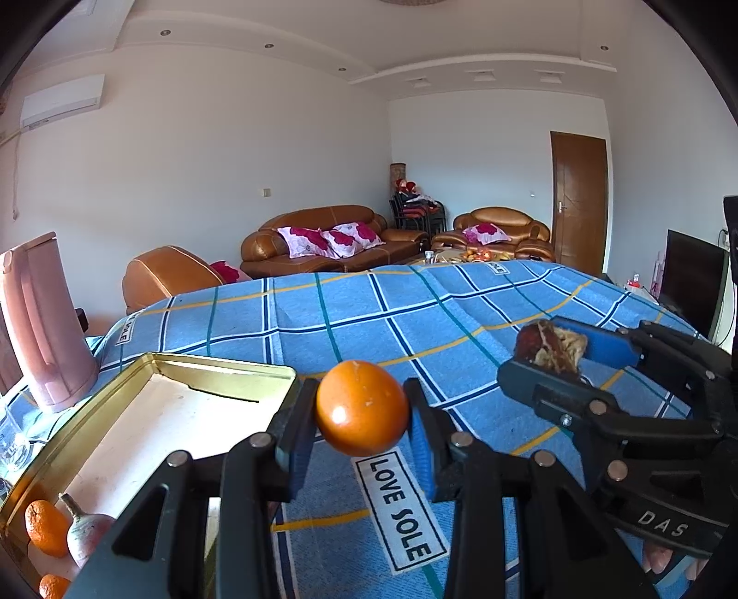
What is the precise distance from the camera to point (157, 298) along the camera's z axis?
1046 millimetres

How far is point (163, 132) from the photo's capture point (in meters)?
1.554

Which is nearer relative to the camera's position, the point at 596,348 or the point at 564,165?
the point at 596,348

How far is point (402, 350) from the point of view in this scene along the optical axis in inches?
12.63

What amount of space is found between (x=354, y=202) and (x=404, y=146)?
1464 mm

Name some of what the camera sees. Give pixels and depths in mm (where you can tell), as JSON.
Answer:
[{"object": "pale bulb-shaped fruit", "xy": [85, 529]}, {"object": "gold tin tray", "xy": [221, 368], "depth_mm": 236}, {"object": "blue checked cloth", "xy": [415, 319], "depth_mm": 365}, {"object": "door", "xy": [579, 203], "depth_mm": 2877}]

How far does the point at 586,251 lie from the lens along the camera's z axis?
3038mm

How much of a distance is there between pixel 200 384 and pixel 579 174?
4565 mm

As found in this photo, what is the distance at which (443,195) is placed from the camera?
154.74 inches

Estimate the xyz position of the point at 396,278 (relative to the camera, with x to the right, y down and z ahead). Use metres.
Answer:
(0.053, -0.055, 0.412)

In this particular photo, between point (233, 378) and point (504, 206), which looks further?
point (504, 206)

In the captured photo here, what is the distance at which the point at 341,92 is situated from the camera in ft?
9.716

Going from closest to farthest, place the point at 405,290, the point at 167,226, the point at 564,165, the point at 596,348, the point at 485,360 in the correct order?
1. the point at 596,348
2. the point at 485,360
3. the point at 405,290
4. the point at 167,226
5. the point at 564,165

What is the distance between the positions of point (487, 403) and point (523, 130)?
4.434 meters

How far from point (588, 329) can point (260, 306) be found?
14.34 inches

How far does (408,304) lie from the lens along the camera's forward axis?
38.2 centimetres

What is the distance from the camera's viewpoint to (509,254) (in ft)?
8.766

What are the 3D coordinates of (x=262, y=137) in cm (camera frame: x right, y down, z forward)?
(-101.2, -183.4, 236.5)
